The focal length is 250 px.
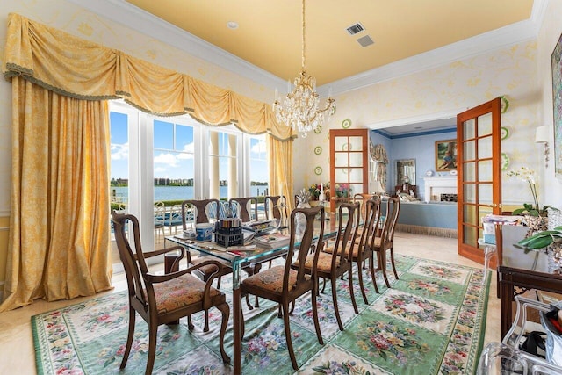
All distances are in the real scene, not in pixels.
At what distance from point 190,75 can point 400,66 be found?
140 inches

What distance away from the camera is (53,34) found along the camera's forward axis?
2441 millimetres

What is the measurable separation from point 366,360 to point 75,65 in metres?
3.68

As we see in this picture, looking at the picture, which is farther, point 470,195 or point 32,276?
point 470,195

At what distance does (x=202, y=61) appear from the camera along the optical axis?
3.73 meters

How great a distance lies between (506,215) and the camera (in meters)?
3.06

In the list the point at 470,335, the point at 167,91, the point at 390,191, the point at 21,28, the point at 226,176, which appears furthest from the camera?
the point at 390,191

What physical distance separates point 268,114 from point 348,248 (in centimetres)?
299

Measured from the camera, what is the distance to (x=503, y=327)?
140 cm

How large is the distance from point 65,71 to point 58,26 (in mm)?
497

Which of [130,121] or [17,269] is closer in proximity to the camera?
[17,269]

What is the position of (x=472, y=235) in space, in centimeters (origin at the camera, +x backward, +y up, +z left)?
(-371, -72, -287)

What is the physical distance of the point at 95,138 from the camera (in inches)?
106

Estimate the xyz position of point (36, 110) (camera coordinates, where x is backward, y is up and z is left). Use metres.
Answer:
(-2.38, 0.74, 2.36)

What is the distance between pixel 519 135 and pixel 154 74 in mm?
4973

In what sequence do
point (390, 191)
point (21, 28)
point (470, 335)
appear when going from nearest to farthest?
point (470, 335)
point (21, 28)
point (390, 191)

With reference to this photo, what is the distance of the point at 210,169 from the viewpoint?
13.5ft

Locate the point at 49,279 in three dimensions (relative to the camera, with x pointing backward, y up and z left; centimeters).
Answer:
(-241, -90, 225)

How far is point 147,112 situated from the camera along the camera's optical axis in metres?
3.13

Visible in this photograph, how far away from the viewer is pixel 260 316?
2148mm

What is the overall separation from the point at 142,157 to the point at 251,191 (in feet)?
6.37

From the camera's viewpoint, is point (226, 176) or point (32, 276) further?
point (226, 176)

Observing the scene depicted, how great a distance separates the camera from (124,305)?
235 centimetres
